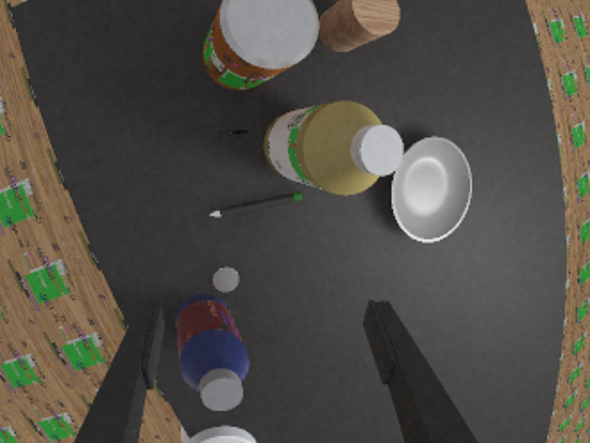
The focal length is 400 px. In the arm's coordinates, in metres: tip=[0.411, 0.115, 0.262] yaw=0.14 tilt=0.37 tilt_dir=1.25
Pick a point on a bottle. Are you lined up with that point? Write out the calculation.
Bottle: at (333, 147)
Spot straight below the gripper: (198, 198)
Gap right in the picture ~ 0.075 m
Gap up in the picture ~ 0.049 m
Picture right, in the arm's axes = (cos(yaw), sin(yaw)) = (cos(0.14), sin(0.14)) = (0.990, 0.140)
Picture up, in the arm's axes = (-sin(yaw), cos(yaw)) = (-0.140, 0.990)
Move = gap right * picture right + gap up * picture up = 0.075 * (0.990, 0.140) + 0.049 * (-0.140, 0.990) = (0.067, 0.059) m
Goal = tip + move = (0.411, 0.115) + (0.067, 0.059) = (0.478, 0.174) m
Length of the move = sqrt(0.067**2 + 0.059**2) = 0.089 m
Lined up (within 0.02 m)? 0.089 >= 0.02, so no
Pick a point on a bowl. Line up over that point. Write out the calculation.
Bowl: at (431, 190)
Spot straight below the gripper: (198, 198)
Gap right in the picture ~ 0.253 m
Gap up in the picture ~ 0.005 m
Picture right, in the arm's axes = (cos(yaw), sin(yaw)) = (cos(0.14), sin(0.14)) = (0.990, 0.140)
Picture up, in the arm's axes = (-sin(yaw), cos(yaw)) = (-0.140, 0.990)
Move = gap right * picture right + gap up * picture up = 0.253 * (0.990, 0.140) + 0.005 * (-0.140, 0.990) = (0.250, 0.040) m
Goal = tip + move = (0.411, 0.115) + (0.250, 0.040) = (0.661, 0.155) m
Length of the move = sqrt(0.250**2 + 0.040**2) = 0.253 m
Already lined up (within 0.02 m)? 0.253 >= 0.02, so no
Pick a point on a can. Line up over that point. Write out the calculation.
Can: at (260, 31)
Spot straight below the gripper: (198, 198)
Gap right in the picture ~ 0.028 m
Gap up in the picture ~ 0.122 m
Picture right, in the arm's axes = (cos(yaw), sin(yaw)) = (cos(0.14), sin(0.14)) = (0.990, 0.140)
Picture up, in the arm's axes = (-sin(yaw), cos(yaw)) = (-0.140, 0.990)
Move = gap right * picture right + gap up * picture up = 0.028 * (0.990, 0.140) + 0.122 * (-0.140, 0.990) = (0.011, 0.125) m
Goal = tip + move = (0.411, 0.115) + (0.011, 0.125) = (0.422, 0.240) m
Length of the move = sqrt(0.011**2 + 0.125**2) = 0.125 m
Already lined up (within 0.02 m)? 0.125 >= 0.02, so no
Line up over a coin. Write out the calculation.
Coin: at (226, 279)
Spot straight below the gripper: (198, 198)
Gap right in the picture ~ 0.025 m
Gap up in the picture ~ -0.079 m
Picture right, in the arm's axes = (cos(yaw), sin(yaw)) = (cos(0.14), sin(0.14)) = (0.990, 0.140)
Picture up, in the arm's axes = (-sin(yaw), cos(yaw)) = (-0.140, 0.990)
Move = gap right * picture right + gap up * picture up = 0.025 * (0.990, 0.140) + (-0.079) * (-0.140, 0.990) = (0.036, -0.075) m
Goal = tip + move = (0.411, 0.115) + (0.036, -0.075) = (0.447, 0.040) m
Length of the move = sqrt(0.036**2 + (-0.075)**2) = 0.083 m
Already lined up (within 0.02 m)? 0.083 >= 0.02, so no
